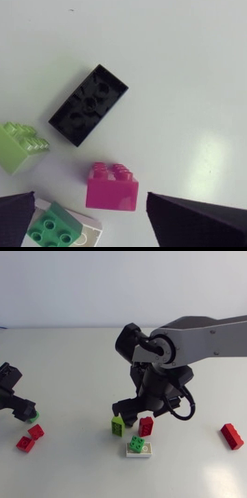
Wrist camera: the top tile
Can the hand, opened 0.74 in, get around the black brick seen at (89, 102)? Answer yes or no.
No.
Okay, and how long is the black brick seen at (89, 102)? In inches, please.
Approximately 2.5 in.
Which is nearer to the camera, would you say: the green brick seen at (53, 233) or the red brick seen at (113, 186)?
The red brick.
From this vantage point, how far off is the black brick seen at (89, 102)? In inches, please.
Approximately 6.6 in.
